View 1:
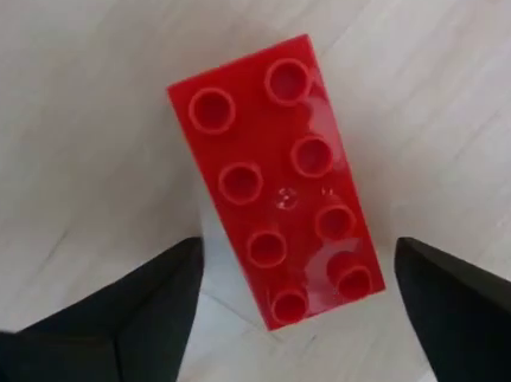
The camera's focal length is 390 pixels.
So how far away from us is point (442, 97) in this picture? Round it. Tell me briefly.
Looks like 3 in.
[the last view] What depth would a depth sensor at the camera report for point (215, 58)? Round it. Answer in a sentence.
I'd estimate 3 in.
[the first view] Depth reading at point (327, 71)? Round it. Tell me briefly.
3 in.
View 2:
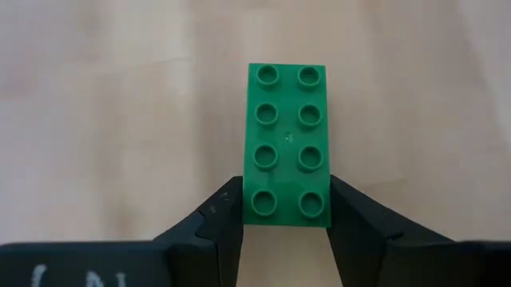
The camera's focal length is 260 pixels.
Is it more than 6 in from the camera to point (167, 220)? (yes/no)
No.
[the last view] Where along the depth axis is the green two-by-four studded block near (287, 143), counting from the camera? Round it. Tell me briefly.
4 in.
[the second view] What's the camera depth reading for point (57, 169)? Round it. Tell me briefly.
Estimated at 5 in.
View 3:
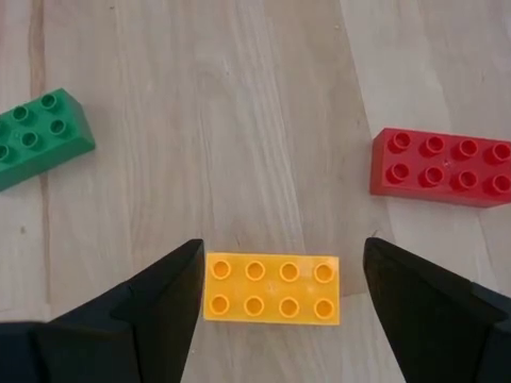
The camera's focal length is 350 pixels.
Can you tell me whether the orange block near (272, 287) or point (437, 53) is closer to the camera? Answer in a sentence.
The orange block near (272, 287) is the nearer one.
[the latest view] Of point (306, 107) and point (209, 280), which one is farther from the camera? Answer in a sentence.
I'd go with point (306, 107).
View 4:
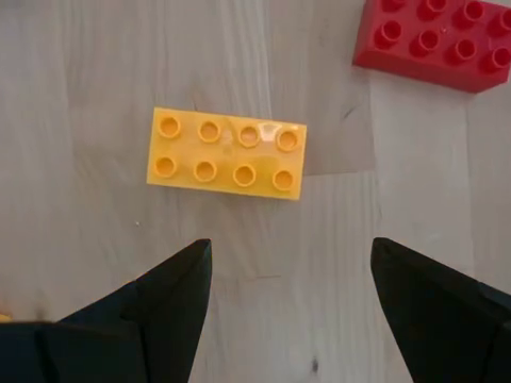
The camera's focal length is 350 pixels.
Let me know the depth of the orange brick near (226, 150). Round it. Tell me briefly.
5 in or so.
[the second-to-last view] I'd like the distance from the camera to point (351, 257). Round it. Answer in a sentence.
I'd say 7 in.
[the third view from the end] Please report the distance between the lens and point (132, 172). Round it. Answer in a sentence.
I'd estimate 5 in.
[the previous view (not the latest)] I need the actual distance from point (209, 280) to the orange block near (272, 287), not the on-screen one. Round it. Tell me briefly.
Roughly 1 in.
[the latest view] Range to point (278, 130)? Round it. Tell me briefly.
Around 5 in.
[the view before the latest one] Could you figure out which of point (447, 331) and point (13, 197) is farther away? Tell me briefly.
Looks like point (13, 197).
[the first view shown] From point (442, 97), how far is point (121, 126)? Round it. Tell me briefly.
About 3 in.
